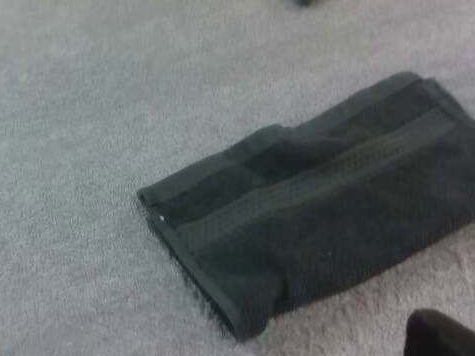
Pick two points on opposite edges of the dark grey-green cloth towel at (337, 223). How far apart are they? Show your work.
True span ≈ 14.0 cm
Edges: (289, 127), (365, 279)
Span in pixels = sqrt((365 - 289)^2 + (279 - 127)^2) = 170 px
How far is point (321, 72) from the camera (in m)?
0.556
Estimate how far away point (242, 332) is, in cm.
41.0
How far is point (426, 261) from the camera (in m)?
0.460
